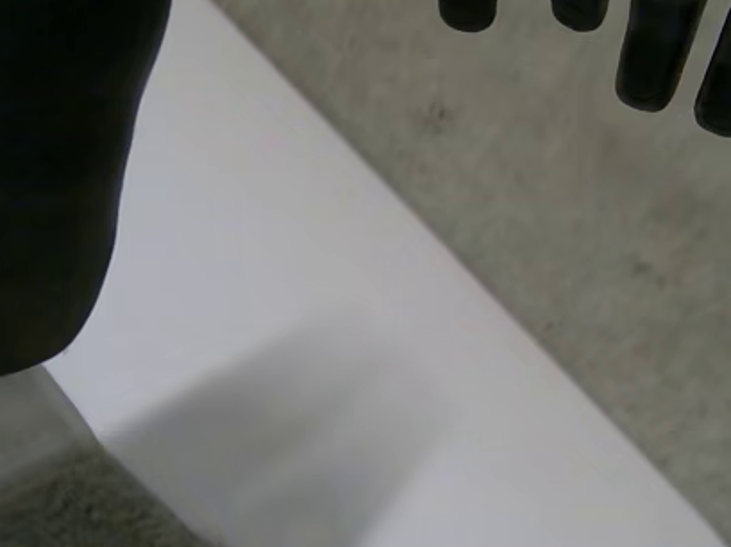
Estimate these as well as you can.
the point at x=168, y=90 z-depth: 47.7 centimeters.
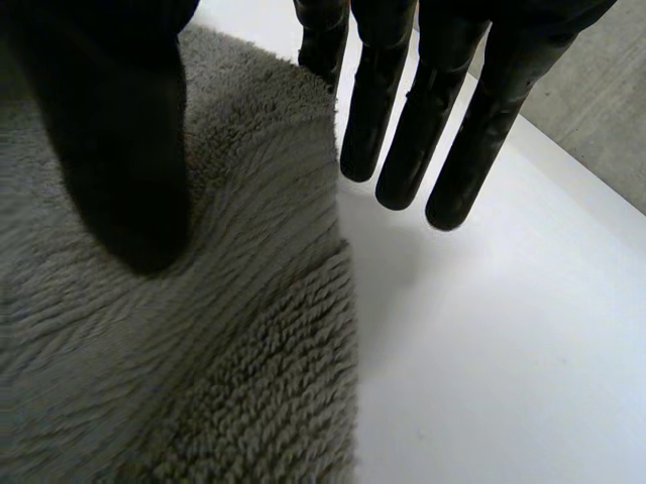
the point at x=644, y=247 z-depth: 34.4 centimeters.
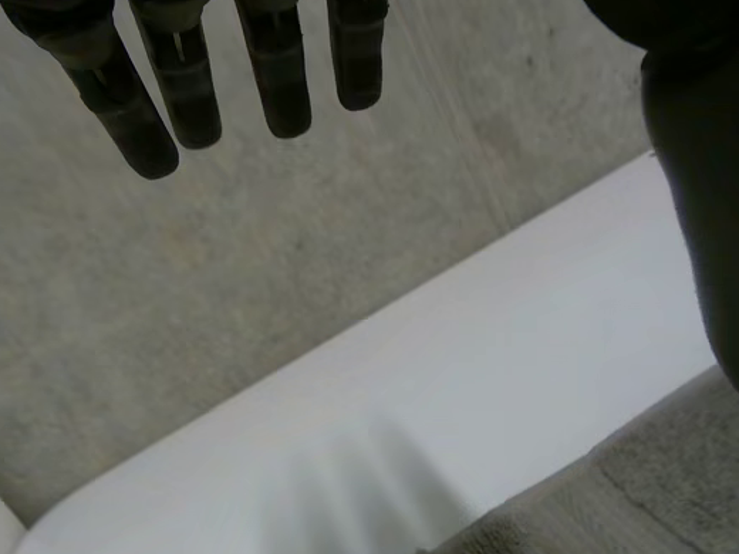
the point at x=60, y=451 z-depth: 52.2 centimeters.
